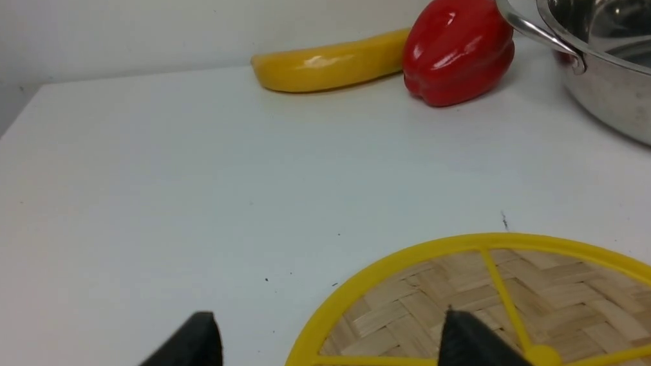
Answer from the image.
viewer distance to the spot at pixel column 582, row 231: 32.7 centimeters
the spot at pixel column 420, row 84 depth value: 43.6 centimeters
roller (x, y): Not in this picture
